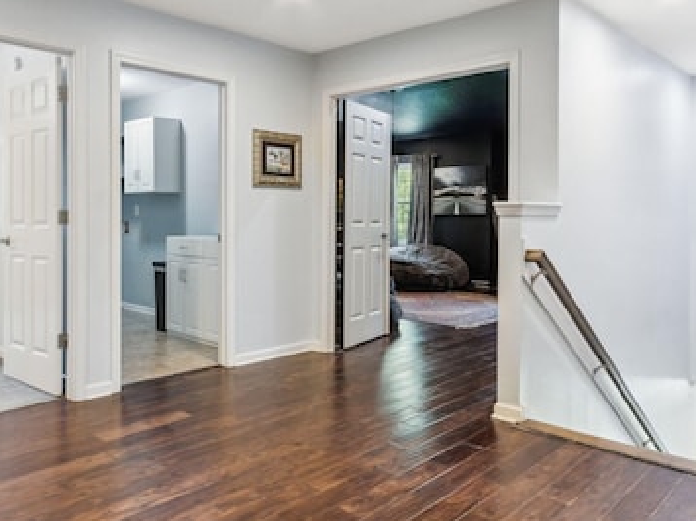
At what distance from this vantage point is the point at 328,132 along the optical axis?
4994mm

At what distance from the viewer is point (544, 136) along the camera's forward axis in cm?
368

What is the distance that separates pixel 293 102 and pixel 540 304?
2582mm

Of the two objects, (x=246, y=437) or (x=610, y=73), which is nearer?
(x=246, y=437)

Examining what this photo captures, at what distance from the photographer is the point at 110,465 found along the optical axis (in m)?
2.75

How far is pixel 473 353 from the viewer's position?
502 cm

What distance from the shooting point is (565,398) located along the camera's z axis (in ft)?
12.8

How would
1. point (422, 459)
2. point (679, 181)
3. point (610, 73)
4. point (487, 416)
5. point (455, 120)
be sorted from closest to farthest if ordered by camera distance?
point (422, 459), point (487, 416), point (610, 73), point (679, 181), point (455, 120)

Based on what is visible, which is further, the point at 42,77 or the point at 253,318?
the point at 253,318

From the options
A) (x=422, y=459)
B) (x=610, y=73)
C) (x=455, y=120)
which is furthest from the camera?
(x=455, y=120)

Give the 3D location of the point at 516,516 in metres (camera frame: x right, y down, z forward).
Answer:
(0.63, 0.95, 2.32)

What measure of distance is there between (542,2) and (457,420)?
8.36 feet

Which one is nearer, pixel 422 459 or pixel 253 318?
pixel 422 459

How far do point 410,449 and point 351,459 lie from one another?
31cm

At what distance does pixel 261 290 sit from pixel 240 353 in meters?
0.51

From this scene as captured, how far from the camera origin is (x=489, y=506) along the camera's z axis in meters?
2.39

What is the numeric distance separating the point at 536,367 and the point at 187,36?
3162 millimetres

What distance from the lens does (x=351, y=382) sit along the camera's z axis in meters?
4.14

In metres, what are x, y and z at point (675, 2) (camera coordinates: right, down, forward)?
(2.12, -1.67, 3.85)

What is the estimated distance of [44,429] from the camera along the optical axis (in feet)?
10.5

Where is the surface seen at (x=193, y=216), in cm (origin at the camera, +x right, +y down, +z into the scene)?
(-160, -46, 619)

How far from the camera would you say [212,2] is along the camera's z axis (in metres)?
3.79

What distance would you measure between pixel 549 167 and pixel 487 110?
4.89 m
